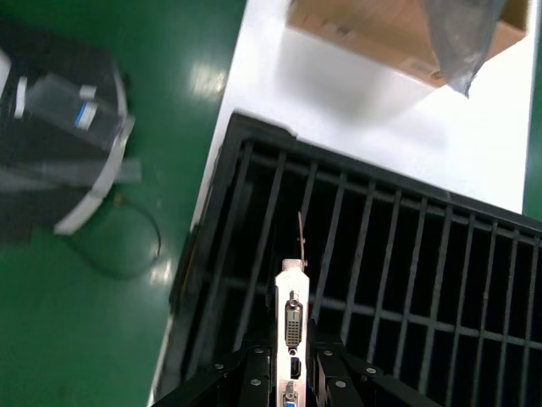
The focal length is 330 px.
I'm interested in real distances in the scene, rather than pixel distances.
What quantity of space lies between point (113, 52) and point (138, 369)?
104.8 centimetres

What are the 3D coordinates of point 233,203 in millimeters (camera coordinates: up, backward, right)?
(3, -354, -42)

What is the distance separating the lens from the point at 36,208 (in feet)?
2.65

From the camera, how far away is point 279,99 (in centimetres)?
52.5

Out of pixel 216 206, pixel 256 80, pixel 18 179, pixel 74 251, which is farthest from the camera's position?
pixel 74 251

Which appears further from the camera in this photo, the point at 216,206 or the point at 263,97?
the point at 263,97

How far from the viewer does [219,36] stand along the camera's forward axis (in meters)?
1.22

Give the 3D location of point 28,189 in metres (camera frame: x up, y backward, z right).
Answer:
(0.040, -0.805, -0.599)

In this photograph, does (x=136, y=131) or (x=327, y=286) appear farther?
(x=136, y=131)

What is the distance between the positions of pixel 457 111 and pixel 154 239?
0.93m

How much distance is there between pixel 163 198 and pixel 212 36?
0.62 metres

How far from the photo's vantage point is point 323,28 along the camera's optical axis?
0.53 metres

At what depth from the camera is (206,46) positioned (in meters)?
1.20

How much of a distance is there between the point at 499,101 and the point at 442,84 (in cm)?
14.9

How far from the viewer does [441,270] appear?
434 millimetres

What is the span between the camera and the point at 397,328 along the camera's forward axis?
0.42m

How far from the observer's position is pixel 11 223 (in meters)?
0.80

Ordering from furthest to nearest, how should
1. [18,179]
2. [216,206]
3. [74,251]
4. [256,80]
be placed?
[74,251] > [18,179] > [256,80] > [216,206]

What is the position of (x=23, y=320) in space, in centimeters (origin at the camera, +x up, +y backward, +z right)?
(-34.6, -98.6, -75.0)

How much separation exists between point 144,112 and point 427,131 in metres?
0.91

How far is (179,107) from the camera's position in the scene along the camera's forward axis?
1155mm

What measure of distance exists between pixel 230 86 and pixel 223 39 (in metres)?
0.84

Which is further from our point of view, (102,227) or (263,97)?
(102,227)
